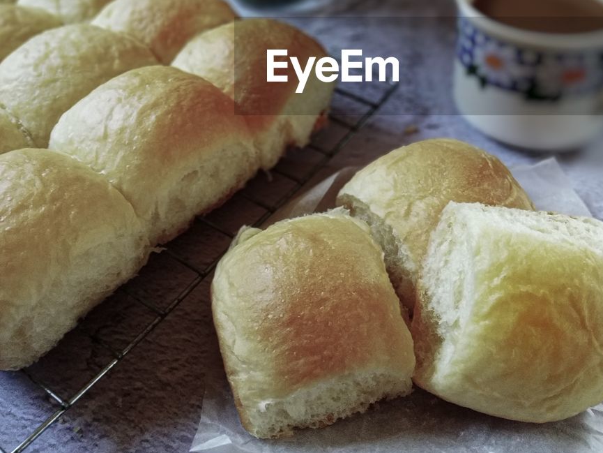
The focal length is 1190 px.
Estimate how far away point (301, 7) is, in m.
0.618
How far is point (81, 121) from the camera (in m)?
0.441
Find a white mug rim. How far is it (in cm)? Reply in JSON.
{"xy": [550, 37], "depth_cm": 47.8}
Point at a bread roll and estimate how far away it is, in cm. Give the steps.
Location: (308, 324)
Opposite edges: (301, 218), (317, 426)
Size in pixels = √((317 − 301)² + (426 − 218)²) = 209 px
True size ≈ 6.9 cm
Depth = focal length × true size ÷ size in pixels = 1190 × 6.9 ÷ 209 = 39.3 cm
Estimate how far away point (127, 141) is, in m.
0.432
